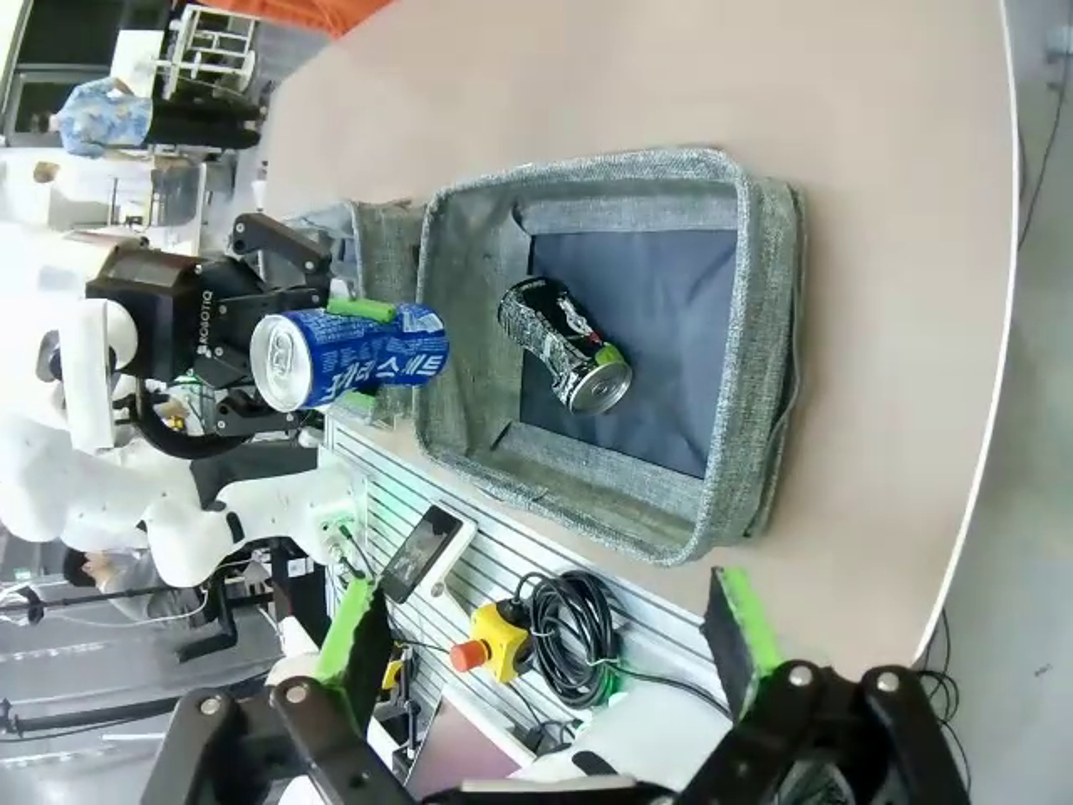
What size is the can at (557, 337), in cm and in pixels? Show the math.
Real size ≈ 11.5 cm
Opposite edges: (515, 287), (613, 404)
Size in pixels = √((613 − 515)² + (404 − 287)²) = 153 px
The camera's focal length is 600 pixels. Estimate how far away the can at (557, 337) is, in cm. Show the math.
Distance from the camera = focal length × real size / size in pixels = 600 × 11.5 / 153 = 45.1 cm
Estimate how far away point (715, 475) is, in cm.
29.1
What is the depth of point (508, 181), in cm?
39.2
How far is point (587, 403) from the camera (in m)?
0.423
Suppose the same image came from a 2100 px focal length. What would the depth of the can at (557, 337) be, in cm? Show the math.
Distance from the camera = focal length × real size / size in pixels = 2100 × 11.5 / 153 = 157.8 cm
